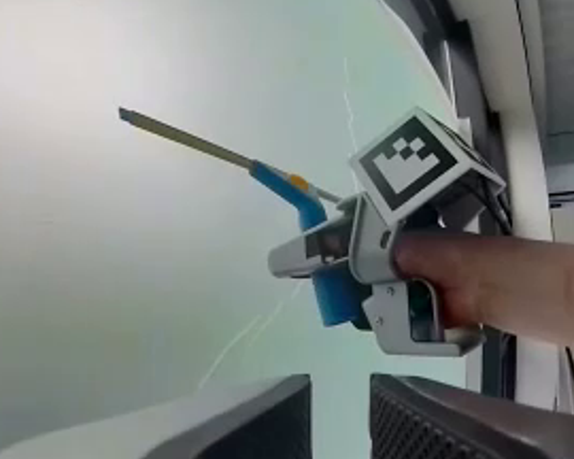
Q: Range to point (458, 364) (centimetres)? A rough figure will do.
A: approx. 90 cm
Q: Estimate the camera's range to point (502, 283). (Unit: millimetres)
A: approx. 173 mm
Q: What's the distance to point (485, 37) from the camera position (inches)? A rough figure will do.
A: approx. 50 in
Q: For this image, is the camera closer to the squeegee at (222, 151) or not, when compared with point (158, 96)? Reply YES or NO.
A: NO
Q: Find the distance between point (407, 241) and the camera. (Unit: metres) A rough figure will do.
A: approx. 0.21 m
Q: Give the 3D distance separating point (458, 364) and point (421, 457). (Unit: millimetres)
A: approx. 1050 mm
